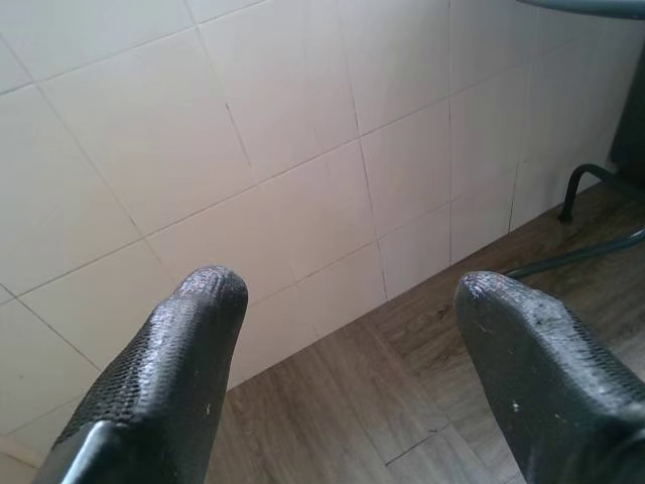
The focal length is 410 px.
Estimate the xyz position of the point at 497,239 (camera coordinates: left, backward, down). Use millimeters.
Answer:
(-473, -1114, -13)

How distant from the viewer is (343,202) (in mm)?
768

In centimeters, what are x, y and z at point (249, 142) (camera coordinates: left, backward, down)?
(11.0, -61.2, -15.1)

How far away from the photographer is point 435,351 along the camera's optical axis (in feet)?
3.034

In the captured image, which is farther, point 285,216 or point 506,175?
point 506,175

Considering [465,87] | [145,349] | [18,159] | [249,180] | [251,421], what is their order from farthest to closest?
[251,421] > [465,87] > [249,180] > [18,159] > [145,349]

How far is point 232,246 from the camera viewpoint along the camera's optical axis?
27.88 inches

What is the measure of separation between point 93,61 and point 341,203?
443 millimetres

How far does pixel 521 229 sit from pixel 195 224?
2.958 ft

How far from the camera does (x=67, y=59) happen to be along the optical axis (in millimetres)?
456

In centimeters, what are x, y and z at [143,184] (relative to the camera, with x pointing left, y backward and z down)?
(25.2, -57.5, -8.4)

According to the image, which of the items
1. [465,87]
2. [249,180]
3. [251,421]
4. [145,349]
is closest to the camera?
[145,349]

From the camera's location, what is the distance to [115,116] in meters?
0.509

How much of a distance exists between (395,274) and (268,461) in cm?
48.6

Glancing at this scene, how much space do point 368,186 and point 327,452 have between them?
527 mm

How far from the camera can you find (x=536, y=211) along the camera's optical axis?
1.125 m

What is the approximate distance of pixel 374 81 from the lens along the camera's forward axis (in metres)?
0.646

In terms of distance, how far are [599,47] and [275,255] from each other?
80.6 centimetres

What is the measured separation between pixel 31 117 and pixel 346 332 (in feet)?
2.478

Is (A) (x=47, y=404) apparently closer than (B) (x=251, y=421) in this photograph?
Yes

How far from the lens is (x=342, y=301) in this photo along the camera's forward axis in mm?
944

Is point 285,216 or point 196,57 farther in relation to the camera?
point 285,216

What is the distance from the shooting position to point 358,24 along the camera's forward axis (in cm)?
58.2
